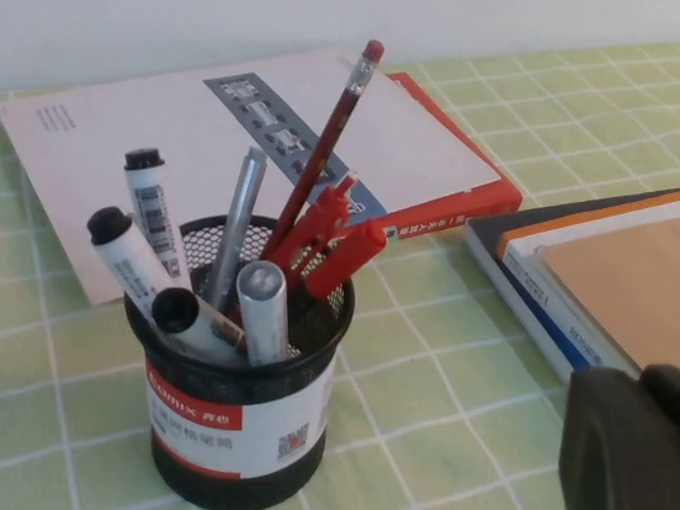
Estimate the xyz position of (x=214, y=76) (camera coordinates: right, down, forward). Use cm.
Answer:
(-9.8, -14.0, 59.0)

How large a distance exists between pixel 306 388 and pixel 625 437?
0.710ft

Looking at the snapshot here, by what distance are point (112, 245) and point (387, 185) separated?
273 mm

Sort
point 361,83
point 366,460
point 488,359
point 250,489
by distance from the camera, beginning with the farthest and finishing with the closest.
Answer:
point 488,359 → point 366,460 → point 250,489 → point 361,83

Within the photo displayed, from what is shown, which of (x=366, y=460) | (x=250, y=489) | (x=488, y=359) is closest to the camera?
(x=250, y=489)

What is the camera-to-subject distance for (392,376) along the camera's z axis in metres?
0.404

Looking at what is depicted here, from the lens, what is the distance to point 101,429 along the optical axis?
0.361m

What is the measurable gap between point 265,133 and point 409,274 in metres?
0.153

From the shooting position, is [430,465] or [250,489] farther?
[430,465]

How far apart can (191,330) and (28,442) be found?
140 mm

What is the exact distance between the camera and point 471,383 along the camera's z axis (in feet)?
1.328

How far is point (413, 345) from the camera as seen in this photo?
0.422 m

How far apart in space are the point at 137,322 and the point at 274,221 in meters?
0.083

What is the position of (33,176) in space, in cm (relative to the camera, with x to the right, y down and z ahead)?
(-19.4, -5.0, 47.7)

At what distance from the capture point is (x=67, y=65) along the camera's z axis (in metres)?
0.584

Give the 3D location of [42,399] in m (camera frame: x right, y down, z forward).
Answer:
(-0.147, 0.072, 0.371)

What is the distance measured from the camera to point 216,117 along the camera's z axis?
54.6cm

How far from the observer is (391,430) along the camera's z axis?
37.7cm

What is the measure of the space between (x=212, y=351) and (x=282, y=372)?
0.089 ft

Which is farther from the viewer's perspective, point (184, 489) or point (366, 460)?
point (366, 460)

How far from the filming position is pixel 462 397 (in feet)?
1.302

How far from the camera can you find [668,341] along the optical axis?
0.379 meters
